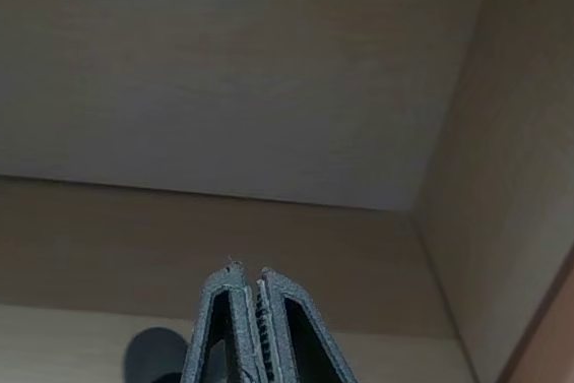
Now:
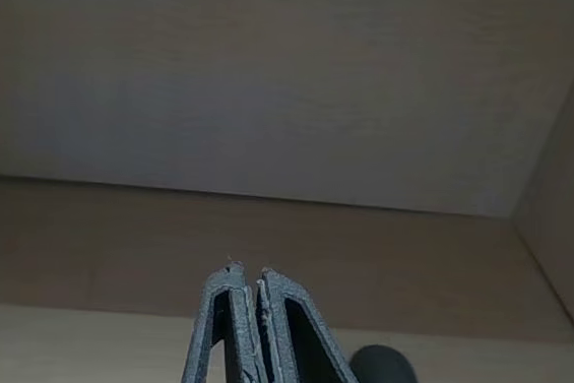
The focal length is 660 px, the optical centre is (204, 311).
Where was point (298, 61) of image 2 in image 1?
[177, 50]
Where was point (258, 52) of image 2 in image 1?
[136, 41]
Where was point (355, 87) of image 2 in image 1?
[238, 77]
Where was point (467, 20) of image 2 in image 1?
[345, 9]
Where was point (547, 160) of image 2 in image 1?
[438, 152]
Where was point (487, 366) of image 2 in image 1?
[351, 360]
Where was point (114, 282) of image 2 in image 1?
out of view
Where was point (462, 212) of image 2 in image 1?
[360, 206]
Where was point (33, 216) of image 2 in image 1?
out of view
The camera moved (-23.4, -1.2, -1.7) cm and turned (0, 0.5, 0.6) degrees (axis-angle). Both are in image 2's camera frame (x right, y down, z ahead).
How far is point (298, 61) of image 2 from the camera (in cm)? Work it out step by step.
Match in image 1: (177, 50)
Lens distortion: small
With the camera's turn undone = (177, 50) rotated by (0, -0.5, -0.6) degrees = (168, 50)
Disparity in x = 168 − 298 = -130 px
Pixels from centre = 168 − 204 = -36 px
Depth = (focal length × move right − pixels from centre × move ahead) / disparity = (660 × (-23.4) − (-36) × (-1.7)) / (-130) = (-15444 − 61.2) / (-130) = -15505.2 / (-130) = 119.3 cm
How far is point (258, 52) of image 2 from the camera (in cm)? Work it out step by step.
Match in image 1: (136, 41)
Lens distortion: small
With the camera's turn undone = (136, 41) rotated by (0, -0.5, -0.6) degrees = (127, 41)
Disparity in x = 127 − 258 = -131 px
Pixels from centre = 127 − 204 = -77 px
Depth = (focal length × move right − pixels from centre × move ahead) / disparity = (660 × (-23.4) − (-77) × (-1.7)) / (-131) = (-15444 − 130.9) / (-131) = -15574.9 / (-131) = 118.9 cm
